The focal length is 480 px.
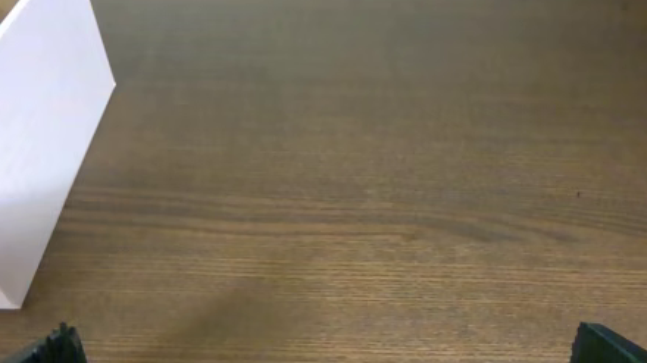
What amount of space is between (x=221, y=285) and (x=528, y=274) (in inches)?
6.69

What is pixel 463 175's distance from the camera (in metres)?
0.319

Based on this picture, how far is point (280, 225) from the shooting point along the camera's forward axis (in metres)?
0.279

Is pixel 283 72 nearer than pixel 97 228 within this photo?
No

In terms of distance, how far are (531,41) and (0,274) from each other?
44.7 centimetres

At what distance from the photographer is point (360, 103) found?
364 mm

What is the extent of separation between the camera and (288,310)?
0.796ft

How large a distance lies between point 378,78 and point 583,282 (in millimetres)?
209

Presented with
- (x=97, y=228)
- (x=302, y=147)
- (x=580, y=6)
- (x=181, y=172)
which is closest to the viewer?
(x=97, y=228)

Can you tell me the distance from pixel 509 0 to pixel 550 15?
0.045m

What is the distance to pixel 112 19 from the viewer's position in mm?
420

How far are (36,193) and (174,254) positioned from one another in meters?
0.078

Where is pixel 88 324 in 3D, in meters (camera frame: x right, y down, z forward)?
(-0.114, 0.069, 0.230)

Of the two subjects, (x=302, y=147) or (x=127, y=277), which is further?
(x=302, y=147)

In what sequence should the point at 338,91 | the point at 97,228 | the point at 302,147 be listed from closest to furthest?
the point at 97,228
the point at 302,147
the point at 338,91

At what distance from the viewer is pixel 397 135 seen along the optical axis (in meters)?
0.341

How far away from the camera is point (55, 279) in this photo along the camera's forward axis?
24.4 cm

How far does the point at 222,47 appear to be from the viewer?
0.403m

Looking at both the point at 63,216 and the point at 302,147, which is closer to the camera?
the point at 63,216

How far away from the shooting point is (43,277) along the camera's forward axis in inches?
9.65

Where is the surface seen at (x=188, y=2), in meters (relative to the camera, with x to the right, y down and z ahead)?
(-0.129, -0.172, 0.453)

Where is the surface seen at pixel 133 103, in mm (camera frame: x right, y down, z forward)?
(-139, -57, 344)

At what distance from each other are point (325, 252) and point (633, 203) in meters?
0.207
